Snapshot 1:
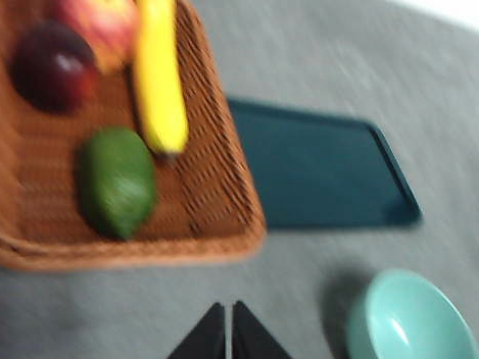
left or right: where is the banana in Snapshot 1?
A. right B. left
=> B. left
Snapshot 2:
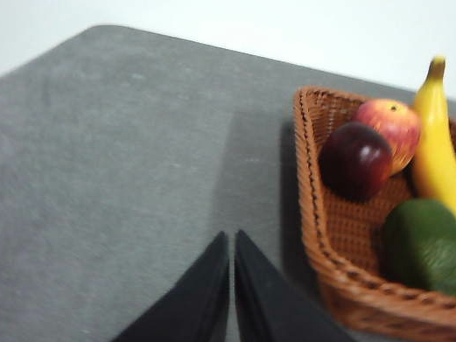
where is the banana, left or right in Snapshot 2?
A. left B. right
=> B. right
